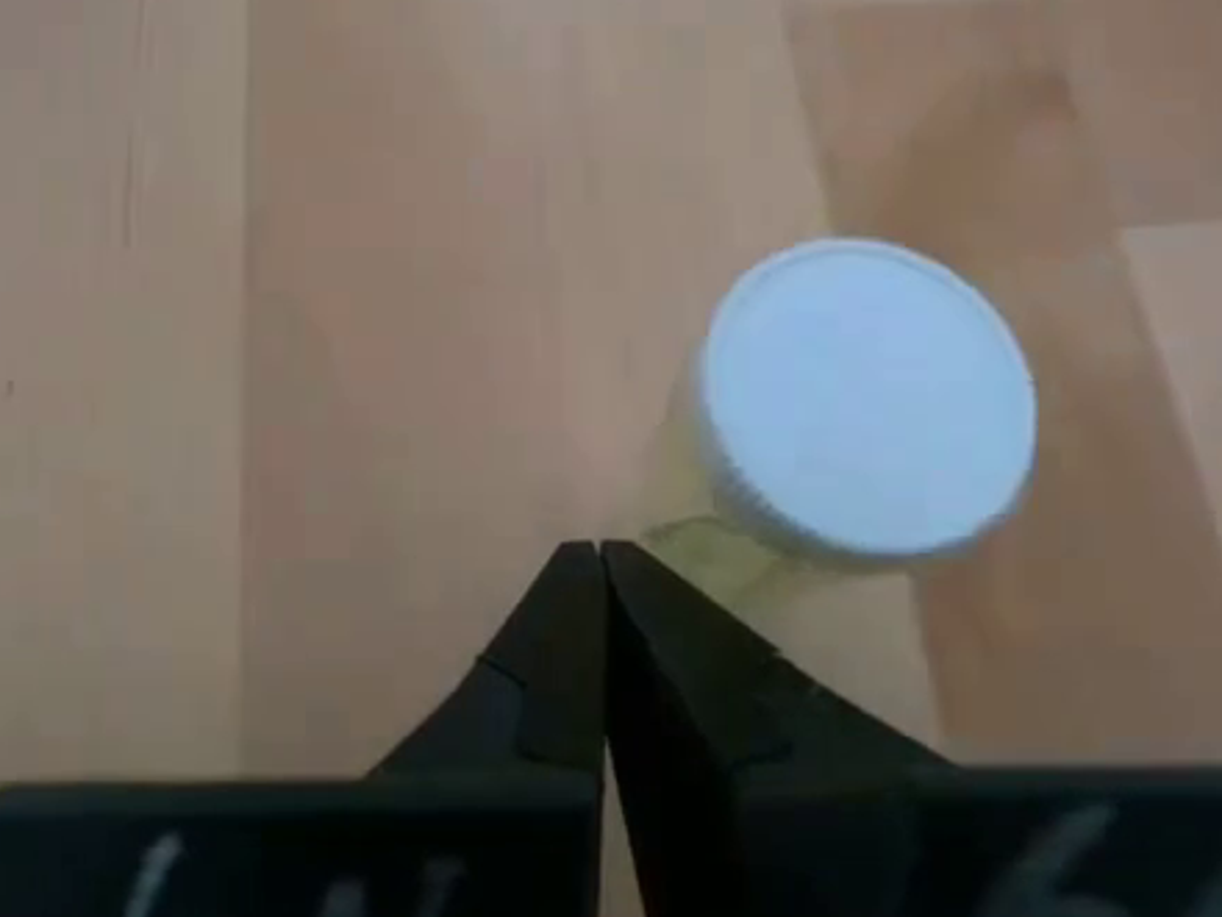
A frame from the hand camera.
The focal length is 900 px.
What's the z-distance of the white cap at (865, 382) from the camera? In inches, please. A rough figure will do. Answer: about 3 in
